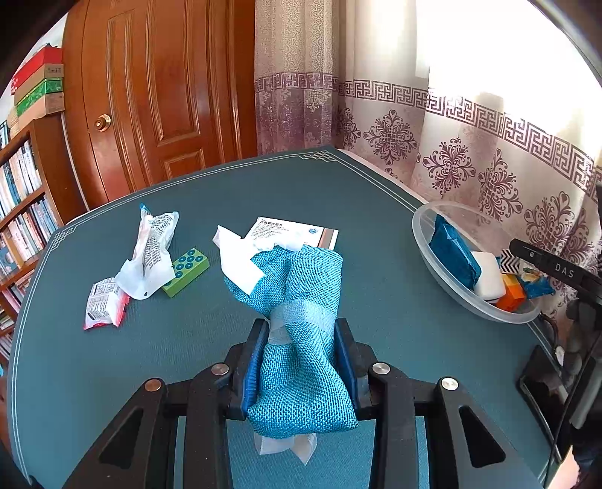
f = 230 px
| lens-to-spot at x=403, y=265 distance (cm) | 26.1 |
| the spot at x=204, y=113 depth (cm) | 73.2 |
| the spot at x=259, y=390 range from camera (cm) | 7.8 |
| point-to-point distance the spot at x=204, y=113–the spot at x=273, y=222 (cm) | 80.5 |
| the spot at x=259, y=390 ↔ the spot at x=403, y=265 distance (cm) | 23.3 |
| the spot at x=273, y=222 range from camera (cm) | 27.8 |
